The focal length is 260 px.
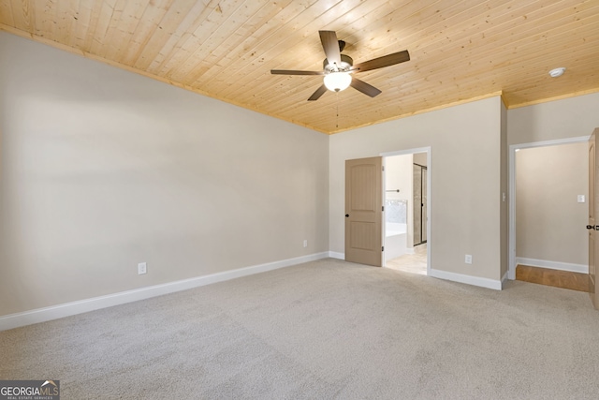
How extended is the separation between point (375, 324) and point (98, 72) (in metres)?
3.93

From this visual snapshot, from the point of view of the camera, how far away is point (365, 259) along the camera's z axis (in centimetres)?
500

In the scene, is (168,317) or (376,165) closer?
(168,317)

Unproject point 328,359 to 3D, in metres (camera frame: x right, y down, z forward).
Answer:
(0.22, 1.20, 2.00)

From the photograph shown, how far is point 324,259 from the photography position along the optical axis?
210 inches

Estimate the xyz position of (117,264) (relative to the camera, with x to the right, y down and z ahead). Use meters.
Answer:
(-2.07, 0.73, 3.00)

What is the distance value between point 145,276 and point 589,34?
5051 mm

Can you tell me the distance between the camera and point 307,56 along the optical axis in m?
2.73

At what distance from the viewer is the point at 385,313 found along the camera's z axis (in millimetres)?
2820

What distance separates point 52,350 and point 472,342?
11.2 feet

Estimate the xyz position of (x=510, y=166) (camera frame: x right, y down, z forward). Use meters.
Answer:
(3.24, -0.52, 4.06)

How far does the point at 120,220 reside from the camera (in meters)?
3.02

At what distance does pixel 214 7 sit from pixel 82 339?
117 inches

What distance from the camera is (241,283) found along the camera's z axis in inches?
150

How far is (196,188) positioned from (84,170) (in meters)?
1.20

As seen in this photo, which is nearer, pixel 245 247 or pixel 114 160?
pixel 114 160

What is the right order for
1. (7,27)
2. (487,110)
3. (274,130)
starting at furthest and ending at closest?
(274,130) → (487,110) → (7,27)

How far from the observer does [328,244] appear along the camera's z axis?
5.64 meters

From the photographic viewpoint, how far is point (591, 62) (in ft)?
9.00

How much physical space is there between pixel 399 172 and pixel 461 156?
2.42 meters

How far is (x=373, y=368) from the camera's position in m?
1.89

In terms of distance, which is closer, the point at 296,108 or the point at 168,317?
the point at 168,317

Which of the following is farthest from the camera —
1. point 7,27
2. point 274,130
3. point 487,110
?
point 274,130
